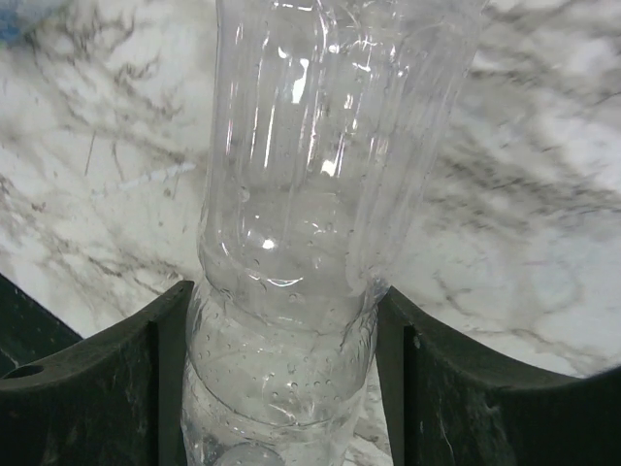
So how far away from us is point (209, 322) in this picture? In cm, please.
14.6
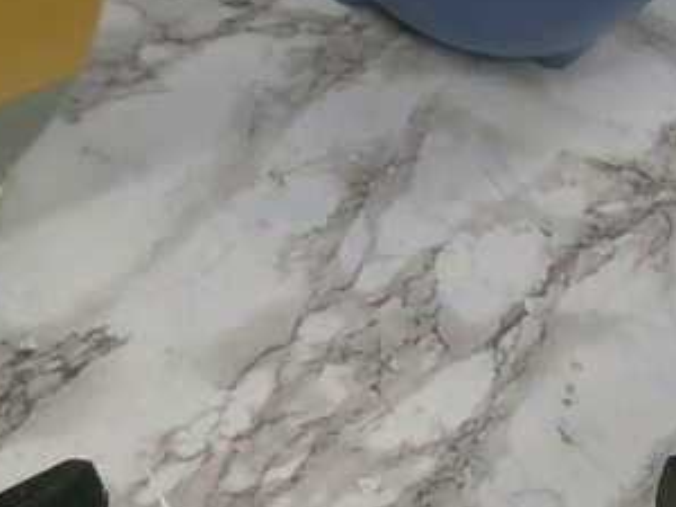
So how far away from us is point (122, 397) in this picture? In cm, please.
39.4
